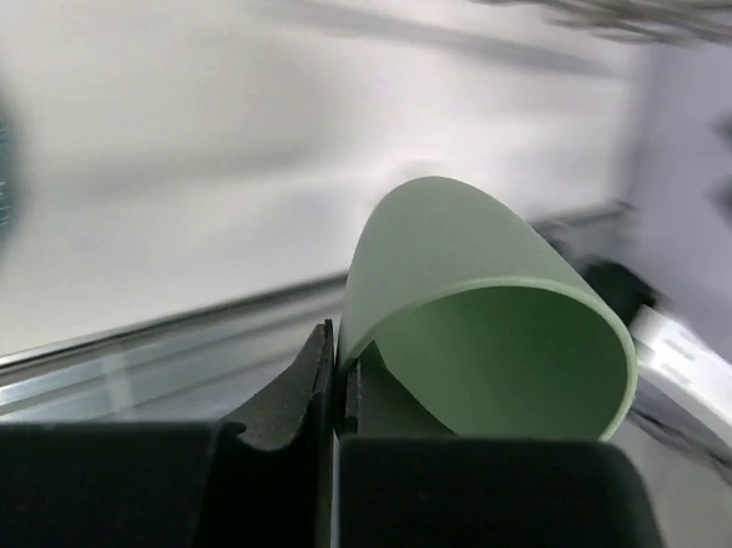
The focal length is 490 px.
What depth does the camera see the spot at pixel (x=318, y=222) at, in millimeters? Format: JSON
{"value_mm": 372}
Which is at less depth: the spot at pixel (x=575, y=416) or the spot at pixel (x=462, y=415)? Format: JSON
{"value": "spot at pixel (x=575, y=416)"}
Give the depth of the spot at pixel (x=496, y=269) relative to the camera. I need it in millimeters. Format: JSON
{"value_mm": 106}
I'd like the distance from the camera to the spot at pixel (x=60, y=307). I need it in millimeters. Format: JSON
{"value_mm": 277}
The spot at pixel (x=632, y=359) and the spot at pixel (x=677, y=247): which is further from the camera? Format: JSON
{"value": "spot at pixel (x=677, y=247)"}
